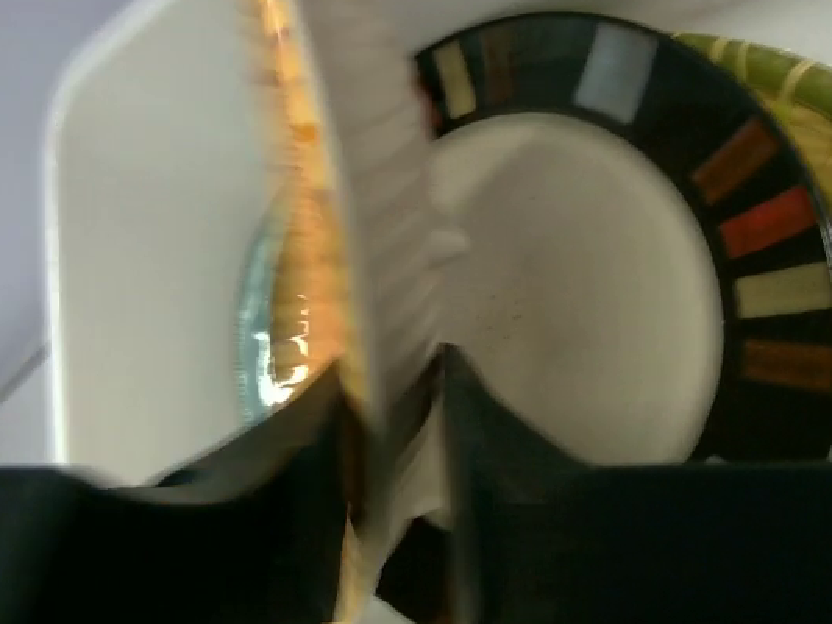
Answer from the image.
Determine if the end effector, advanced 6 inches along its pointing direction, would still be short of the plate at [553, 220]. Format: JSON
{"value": false}
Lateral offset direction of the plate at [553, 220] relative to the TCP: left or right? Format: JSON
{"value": "right"}
